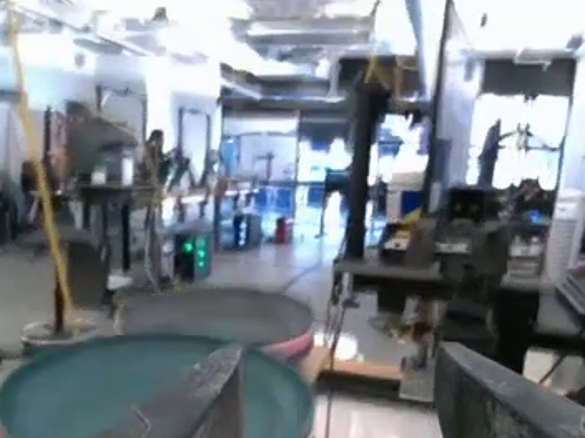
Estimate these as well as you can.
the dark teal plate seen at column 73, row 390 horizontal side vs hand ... left
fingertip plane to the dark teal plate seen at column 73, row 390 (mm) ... 225
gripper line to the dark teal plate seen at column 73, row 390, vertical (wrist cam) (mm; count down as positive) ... +142
